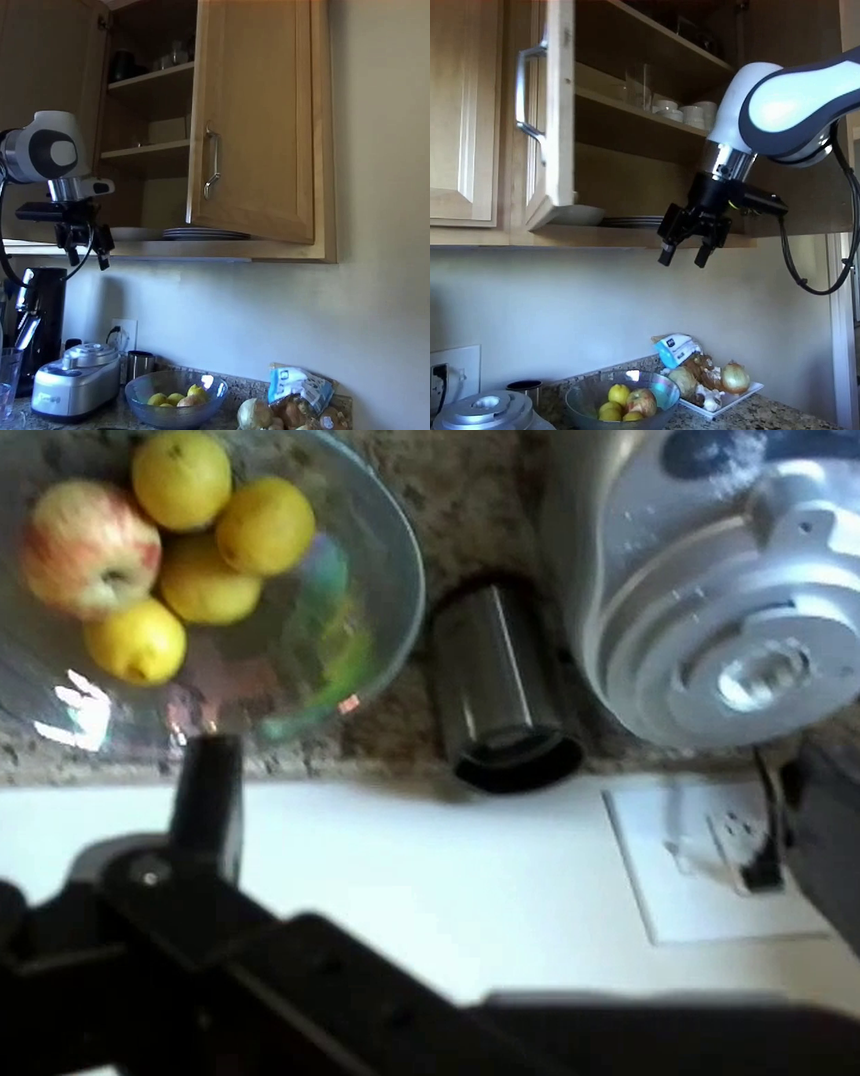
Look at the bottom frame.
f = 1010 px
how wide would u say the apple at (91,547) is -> Roughly 83 millimetres
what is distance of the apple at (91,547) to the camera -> Roughly 600 millimetres
